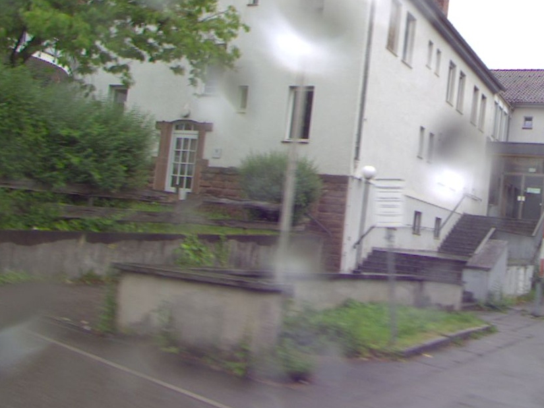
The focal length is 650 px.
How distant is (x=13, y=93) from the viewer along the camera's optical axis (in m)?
10.3

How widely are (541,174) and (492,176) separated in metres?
4.93

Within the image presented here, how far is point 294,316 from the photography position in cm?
978

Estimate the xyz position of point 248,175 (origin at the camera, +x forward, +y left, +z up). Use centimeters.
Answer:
(1715, 52, 69)

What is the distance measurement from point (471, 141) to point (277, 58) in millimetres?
11739

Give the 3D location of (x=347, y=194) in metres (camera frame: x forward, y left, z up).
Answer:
(18.42, -2.14, 0.26)

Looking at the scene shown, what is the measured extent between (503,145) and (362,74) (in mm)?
14008

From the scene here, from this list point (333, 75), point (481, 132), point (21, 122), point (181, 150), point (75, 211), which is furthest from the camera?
point (481, 132)

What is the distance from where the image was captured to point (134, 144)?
39.6ft

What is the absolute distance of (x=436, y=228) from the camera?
25.3 meters

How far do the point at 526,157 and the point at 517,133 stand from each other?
17.2 ft

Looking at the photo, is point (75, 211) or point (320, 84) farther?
point (320, 84)

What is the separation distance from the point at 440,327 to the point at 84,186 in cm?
618

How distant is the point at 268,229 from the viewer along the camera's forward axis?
15936 mm

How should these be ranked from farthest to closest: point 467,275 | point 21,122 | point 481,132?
point 481,132 → point 467,275 → point 21,122

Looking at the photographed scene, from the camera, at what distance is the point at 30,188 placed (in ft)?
34.9

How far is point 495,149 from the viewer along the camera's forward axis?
98.5 ft

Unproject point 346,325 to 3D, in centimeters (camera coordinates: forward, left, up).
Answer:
(819, -94, -148)

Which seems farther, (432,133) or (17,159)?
(432,133)

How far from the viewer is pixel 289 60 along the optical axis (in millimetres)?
20071

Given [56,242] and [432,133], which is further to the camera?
[432,133]

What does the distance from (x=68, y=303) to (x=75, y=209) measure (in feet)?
9.27

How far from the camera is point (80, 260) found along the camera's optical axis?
428 inches
